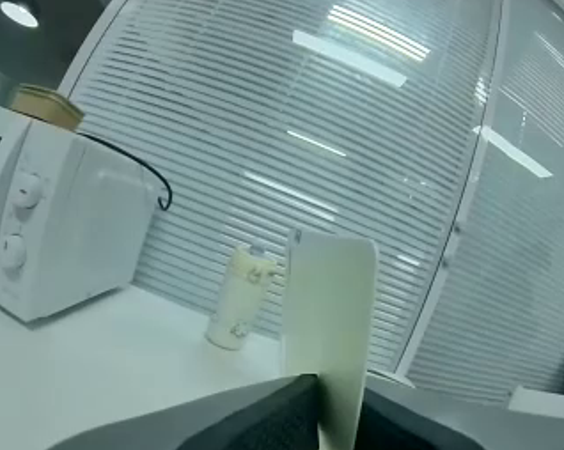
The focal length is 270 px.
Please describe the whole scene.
The view is tilted and shows a white surface in front of large glass panels with horizontal blinds, in which bright ceiling lights are reflected. A white appliance with two knobs stands on the left with a brown box on top, and a cream-coloured bottle stands near the centre. In the foreground, a dark gripper holds a flat, pale object upright.
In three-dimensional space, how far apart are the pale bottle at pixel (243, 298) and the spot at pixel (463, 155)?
Best guess: 66.6 cm.
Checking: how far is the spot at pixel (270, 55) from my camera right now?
That's 62.7 cm.
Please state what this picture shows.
The picture shows a gripper holding a flat, pale object above a white surface, with a cream-coloured bottle and a white appliance nearby.
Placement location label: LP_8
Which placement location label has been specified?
The specified placement location label is LP_8.
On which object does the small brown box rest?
The small brown box rests on top of the white appliance with two knobs.
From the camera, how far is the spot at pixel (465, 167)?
Around 62.1 cm.
